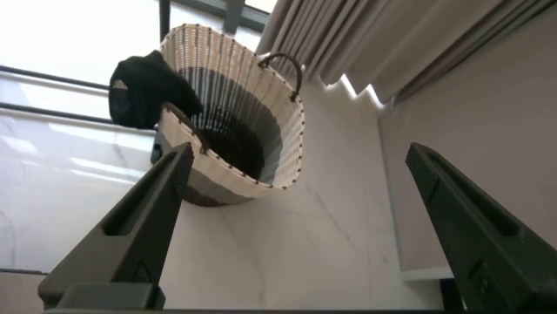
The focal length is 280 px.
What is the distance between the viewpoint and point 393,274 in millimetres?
1231

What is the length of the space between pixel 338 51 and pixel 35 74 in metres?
1.109

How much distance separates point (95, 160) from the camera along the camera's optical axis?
857 mm

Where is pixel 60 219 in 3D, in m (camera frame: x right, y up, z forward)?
(-0.597, -0.172, 0.770)

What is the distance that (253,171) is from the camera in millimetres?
1030

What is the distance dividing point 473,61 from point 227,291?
50.79 inches

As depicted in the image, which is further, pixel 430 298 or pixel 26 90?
pixel 430 298

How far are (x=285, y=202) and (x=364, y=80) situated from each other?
708 mm

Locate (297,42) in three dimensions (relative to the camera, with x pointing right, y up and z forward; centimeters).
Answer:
(8.8, 47.9, 117.3)

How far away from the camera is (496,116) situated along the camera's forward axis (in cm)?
101.3

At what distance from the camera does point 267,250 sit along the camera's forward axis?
3.413ft

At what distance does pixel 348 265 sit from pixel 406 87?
88.0 cm

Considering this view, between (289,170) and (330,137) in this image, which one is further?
(330,137)

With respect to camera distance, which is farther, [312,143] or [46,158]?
[312,143]

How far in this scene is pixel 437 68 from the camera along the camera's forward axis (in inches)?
48.30

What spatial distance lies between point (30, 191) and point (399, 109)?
1461 millimetres

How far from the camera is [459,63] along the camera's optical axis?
46.33 inches

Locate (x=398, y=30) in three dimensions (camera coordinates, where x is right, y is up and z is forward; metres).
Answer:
(0.504, 0.520, 1.151)

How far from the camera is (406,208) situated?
130.1 centimetres

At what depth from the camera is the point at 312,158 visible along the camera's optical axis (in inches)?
47.90

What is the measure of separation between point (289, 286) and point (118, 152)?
0.750 meters
